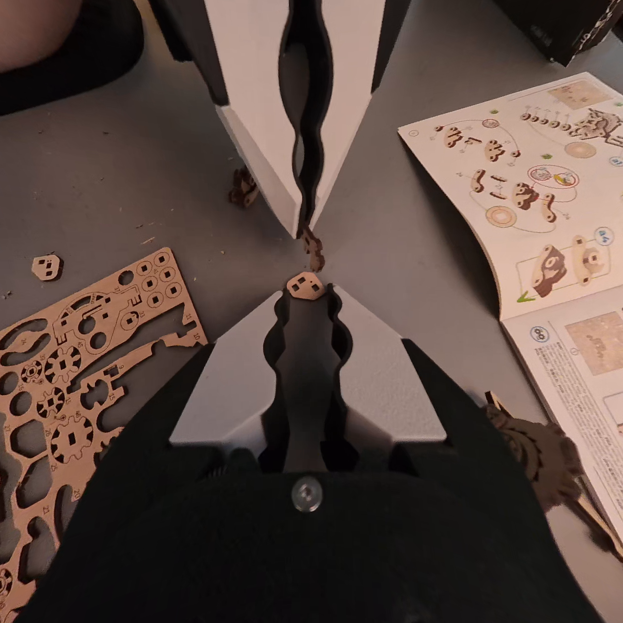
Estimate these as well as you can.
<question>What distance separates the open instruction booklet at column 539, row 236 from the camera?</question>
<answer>In camera coordinates, the open instruction booklet at column 539, row 236 has a depth of 13.8 centimetres.</answer>
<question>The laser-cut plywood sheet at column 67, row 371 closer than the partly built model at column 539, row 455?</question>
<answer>No</answer>
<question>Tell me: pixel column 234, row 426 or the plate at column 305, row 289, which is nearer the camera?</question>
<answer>Measured from the camera, the closer of pixel column 234, row 426 and the plate at column 305, row 289 is pixel column 234, row 426.</answer>
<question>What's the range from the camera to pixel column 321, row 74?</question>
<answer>The range from the camera to pixel column 321, row 74 is 9.7 centimetres.</answer>
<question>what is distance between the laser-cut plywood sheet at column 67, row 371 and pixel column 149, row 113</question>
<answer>Between the laser-cut plywood sheet at column 67, row 371 and pixel column 149, row 113, the distance is 20.4 centimetres.</answer>
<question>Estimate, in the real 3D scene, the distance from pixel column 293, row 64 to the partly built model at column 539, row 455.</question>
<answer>The distance from pixel column 293, row 64 to the partly built model at column 539, row 455 is 18.0 centimetres.</answer>
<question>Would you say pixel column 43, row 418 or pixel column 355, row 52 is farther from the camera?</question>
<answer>Comparing how far pixel column 43, row 418 and pixel column 355, row 52 are from the camera, the farther is pixel column 43, row 418.</answer>
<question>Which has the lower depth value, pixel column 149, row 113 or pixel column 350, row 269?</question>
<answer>Pixel column 149, row 113 and pixel column 350, row 269 differ in depth, and the closer of them is pixel column 350, row 269.</answer>
